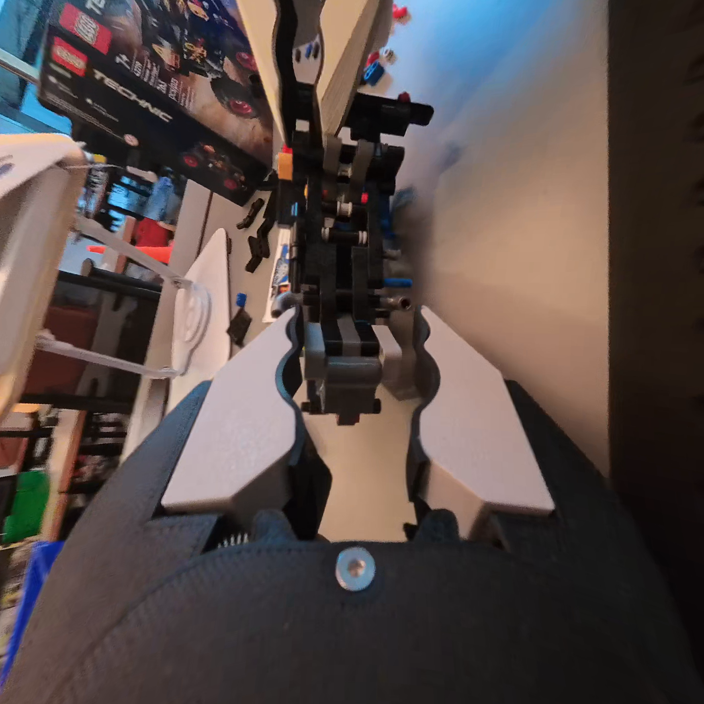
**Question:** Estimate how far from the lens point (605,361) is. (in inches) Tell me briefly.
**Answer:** 4.7 inches from the camera.

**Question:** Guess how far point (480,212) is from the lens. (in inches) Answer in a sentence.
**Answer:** The camera is 6.6 inches from point (480,212).

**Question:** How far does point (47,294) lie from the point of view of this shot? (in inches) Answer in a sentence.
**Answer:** The camera is 11.8 inches from point (47,294).

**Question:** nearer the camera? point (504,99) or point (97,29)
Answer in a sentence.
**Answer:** I'd say point (504,99).

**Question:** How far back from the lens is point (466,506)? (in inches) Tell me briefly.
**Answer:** Maybe 2.5 inches.

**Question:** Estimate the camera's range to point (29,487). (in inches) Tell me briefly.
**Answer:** Depth: 59.8 inches.

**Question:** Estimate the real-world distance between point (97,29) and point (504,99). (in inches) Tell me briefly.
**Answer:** Roughly 13.1 inches.

